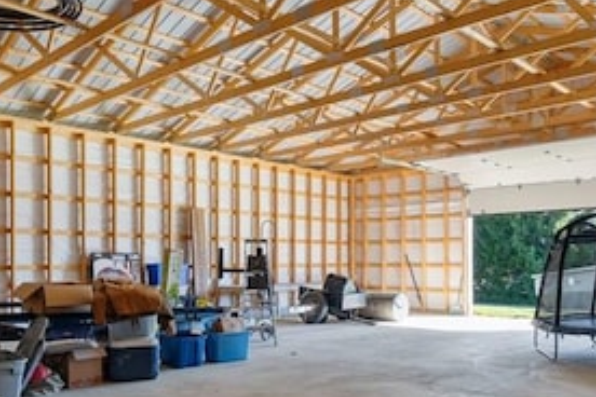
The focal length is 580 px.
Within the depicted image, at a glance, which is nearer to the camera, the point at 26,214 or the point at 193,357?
the point at 193,357

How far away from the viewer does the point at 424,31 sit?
23.0 feet

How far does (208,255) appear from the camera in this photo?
514 inches

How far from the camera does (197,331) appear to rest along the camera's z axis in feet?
25.9

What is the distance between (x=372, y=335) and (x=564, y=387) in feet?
16.0

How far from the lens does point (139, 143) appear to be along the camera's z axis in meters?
12.3

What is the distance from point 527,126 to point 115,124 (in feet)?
28.0

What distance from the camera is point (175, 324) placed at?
7772mm

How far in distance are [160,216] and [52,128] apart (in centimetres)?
285

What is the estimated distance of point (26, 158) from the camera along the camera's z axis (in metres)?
10.7

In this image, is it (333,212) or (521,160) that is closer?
(521,160)

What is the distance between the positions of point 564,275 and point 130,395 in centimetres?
678

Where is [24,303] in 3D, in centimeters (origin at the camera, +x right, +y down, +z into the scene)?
(-318, 125, 652)

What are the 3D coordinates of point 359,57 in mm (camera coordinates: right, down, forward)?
(793, -1786, 7833)

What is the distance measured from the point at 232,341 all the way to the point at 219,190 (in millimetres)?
6282

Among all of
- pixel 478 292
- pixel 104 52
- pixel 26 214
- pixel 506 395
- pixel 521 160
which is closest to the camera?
pixel 506 395

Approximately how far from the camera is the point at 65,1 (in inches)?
227

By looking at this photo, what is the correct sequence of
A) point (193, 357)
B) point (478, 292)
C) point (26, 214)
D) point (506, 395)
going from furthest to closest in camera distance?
point (478, 292) → point (26, 214) → point (193, 357) → point (506, 395)

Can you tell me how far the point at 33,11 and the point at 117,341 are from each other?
12.0 feet

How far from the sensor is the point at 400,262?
16356mm

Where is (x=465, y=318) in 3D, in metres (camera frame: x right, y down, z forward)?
(4.14, 3.05, 14.11)

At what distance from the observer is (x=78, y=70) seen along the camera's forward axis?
32.1ft

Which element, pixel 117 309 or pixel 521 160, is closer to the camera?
pixel 117 309
